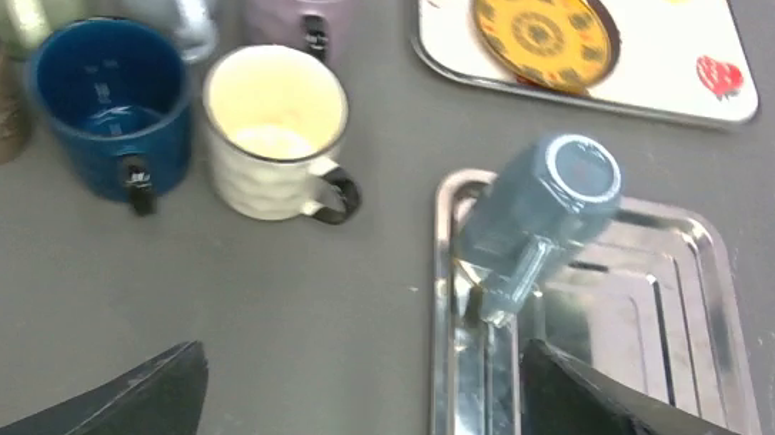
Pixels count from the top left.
After turning the image a quarter turn counterclockwise, would the blue mug at (x=109, y=82) sit above or below the cream mug at (x=276, y=107)?
below
To bring the blue mug at (x=109, y=82) into the middle of the view after focusing on the cream mug at (x=276, y=107), should I tell the operator to pan right or left?
left
To push the tray at (x=644, y=307) off the farther of the photo's left and right edges, which side of it do I poke, right or left?
right
